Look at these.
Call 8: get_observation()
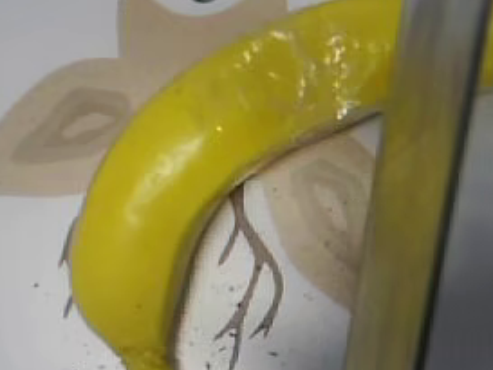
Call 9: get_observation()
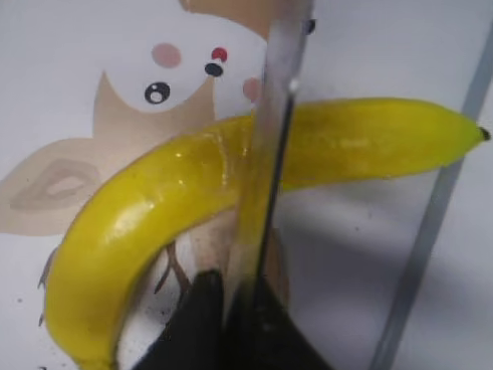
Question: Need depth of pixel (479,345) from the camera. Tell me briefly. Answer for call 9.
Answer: Approximately 21.1 centimeters.

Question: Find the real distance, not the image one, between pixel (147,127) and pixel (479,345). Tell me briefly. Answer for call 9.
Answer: I get 16.4 centimeters.

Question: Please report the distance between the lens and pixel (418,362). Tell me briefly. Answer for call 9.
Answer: It's about 21.0 centimeters away.

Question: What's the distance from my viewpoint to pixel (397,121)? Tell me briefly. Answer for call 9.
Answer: Roughly 18.1 centimeters.

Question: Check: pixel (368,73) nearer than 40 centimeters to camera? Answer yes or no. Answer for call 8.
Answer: yes

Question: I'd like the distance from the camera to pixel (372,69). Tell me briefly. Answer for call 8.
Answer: Roughly 23.0 centimeters from the viewpoint.

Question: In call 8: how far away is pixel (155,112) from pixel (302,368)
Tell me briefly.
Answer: About 8.8 centimeters apart.

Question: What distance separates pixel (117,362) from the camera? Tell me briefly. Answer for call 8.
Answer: Somewhere near 27.2 centimeters.

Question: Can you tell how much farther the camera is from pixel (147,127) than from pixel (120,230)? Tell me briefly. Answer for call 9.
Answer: Pixel (147,127) is 3.5 centimeters farther back.

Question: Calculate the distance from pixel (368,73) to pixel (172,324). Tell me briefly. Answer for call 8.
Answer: About 9.8 centimeters, straight-line.

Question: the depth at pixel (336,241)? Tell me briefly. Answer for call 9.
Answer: It's 20.6 centimeters away.

